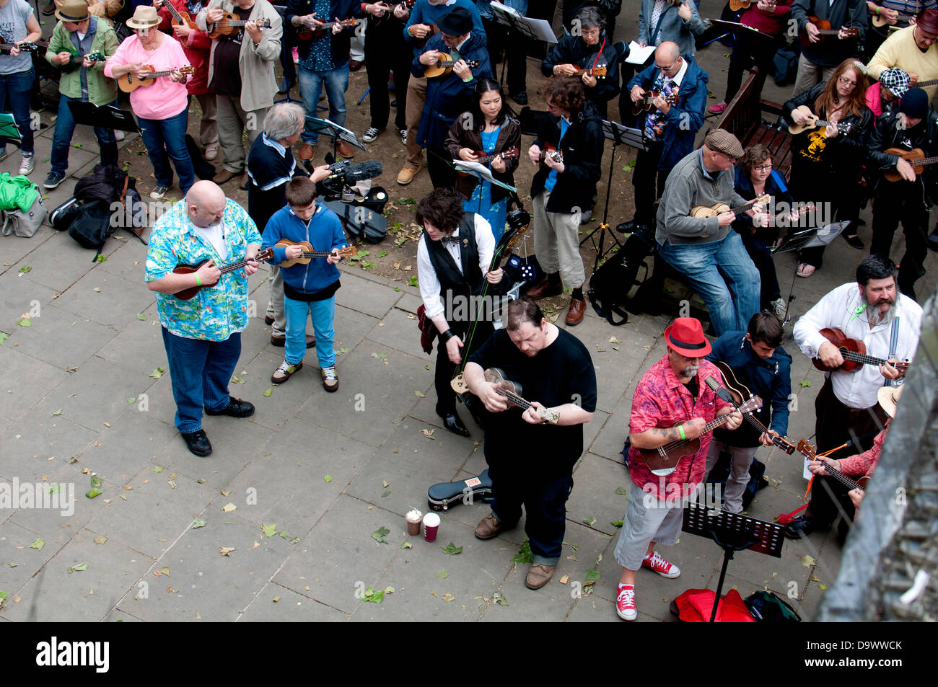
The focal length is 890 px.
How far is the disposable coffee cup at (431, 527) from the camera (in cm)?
568.8
